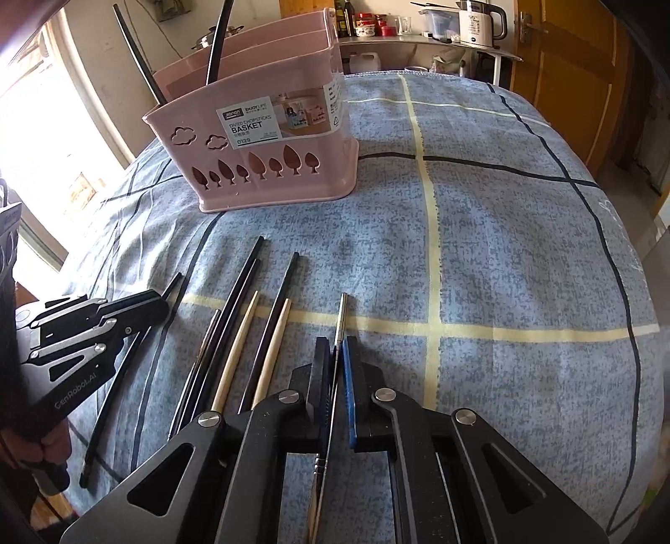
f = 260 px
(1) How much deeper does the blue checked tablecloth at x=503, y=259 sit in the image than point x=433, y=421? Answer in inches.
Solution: 2.4in
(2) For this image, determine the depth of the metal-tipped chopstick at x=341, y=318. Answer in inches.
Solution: 5.3in
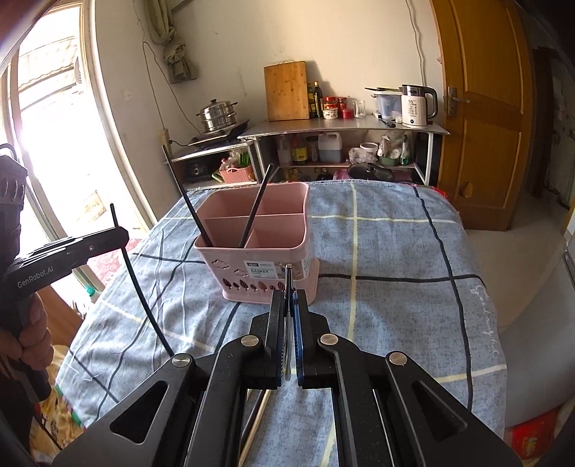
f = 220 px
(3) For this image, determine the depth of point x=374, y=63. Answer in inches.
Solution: 40.6in
